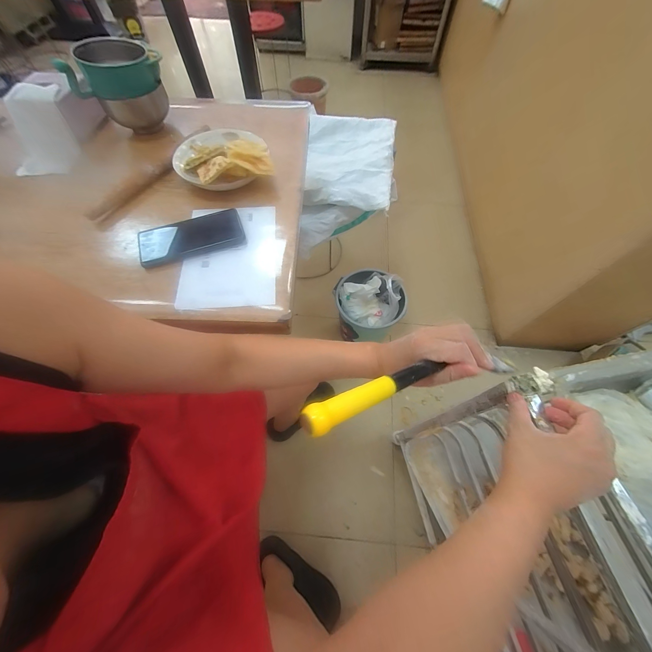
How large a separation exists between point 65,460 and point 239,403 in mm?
341

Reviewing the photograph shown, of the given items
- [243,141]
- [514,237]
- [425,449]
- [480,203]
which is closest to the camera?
[243,141]

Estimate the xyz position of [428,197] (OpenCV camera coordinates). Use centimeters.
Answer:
(58.8, -73.6, 156.5)

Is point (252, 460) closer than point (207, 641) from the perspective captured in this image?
No

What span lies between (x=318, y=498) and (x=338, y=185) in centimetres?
103.0

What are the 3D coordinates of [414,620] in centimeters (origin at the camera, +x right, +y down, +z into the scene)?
(6.1, 20.4, 19.0)

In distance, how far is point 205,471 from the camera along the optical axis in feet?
1.536

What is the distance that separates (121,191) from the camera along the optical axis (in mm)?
481

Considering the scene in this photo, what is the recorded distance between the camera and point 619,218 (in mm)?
875

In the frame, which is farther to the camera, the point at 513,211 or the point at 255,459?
the point at 513,211

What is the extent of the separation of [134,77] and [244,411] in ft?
2.206

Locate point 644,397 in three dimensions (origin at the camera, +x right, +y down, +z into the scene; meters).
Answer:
(0.409, 0.092, 0.352)

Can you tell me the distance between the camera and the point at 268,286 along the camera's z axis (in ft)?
1.383

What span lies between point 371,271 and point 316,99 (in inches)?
54.64

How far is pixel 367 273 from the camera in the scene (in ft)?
3.319

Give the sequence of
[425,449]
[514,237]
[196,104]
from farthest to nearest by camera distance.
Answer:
[514,237] → [425,449] → [196,104]

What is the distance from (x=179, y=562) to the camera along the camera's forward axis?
1.344ft

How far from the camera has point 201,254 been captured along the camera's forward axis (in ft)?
1.452

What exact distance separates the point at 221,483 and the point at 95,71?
0.760 m

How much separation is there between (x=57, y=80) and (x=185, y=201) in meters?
0.345

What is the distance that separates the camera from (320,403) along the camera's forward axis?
0.761 ft

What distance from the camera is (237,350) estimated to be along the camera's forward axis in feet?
1.147

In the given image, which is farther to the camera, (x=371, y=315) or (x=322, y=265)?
(x=322, y=265)
